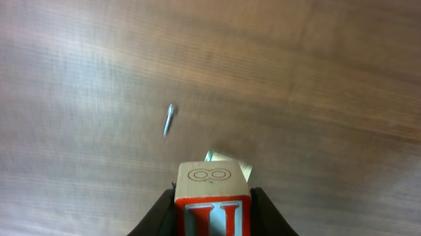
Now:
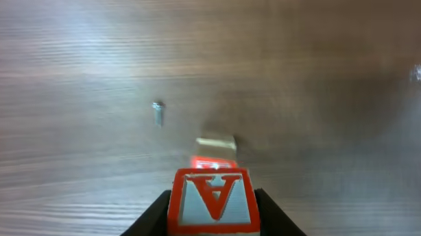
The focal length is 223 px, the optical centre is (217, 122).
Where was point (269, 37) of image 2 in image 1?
[299, 73]
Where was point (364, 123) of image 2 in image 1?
[371, 180]
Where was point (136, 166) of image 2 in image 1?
[119, 175]
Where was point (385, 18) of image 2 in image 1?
[400, 85]
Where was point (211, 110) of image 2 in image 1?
[226, 130]
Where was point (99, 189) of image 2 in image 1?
[61, 194]
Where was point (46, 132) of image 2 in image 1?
[19, 106]
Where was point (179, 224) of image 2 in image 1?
moved
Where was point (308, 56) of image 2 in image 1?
[331, 101]
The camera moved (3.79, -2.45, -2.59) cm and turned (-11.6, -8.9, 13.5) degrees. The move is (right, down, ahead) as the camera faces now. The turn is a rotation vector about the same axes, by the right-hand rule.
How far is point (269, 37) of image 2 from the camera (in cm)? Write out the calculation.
Match in image 1: (299, 73)
Lens distortion: small
With the camera's turn undone = (299, 73) rotated by (11.6, 8.9, -13.5) degrees = (327, -8)
Parallax in x = 327 - 269 = 58 px
Pixels from centre = 327 - 217 = 110 px
Depth = (focal length · move right - pixels from centre · move ahead) / parallax = (223 · 3.79 - 110 · (-2.59)) / 58 = (845.17 - (-284.9)) / 58 = 1130.07 / 58 = 19.5 cm
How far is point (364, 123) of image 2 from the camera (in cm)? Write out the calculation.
Match in image 1: (371, 180)
Lens distortion: small
With the camera's turn undone = (371, 180) rotated by (11.6, 8.9, -13.5) degrees = (431, 93)
Parallax in x = 431 - 364 = 67 px
Pixels from centre = 431 - 217 = 214 px
Depth = (focal length · move right - pixels from centre · move ahead) / parallax = (223 · 3.79 - 214 · (-2.59)) / 67 = (845.17 - (-554.26)) / 67 = 1399.43 / 67 = 20.9 cm
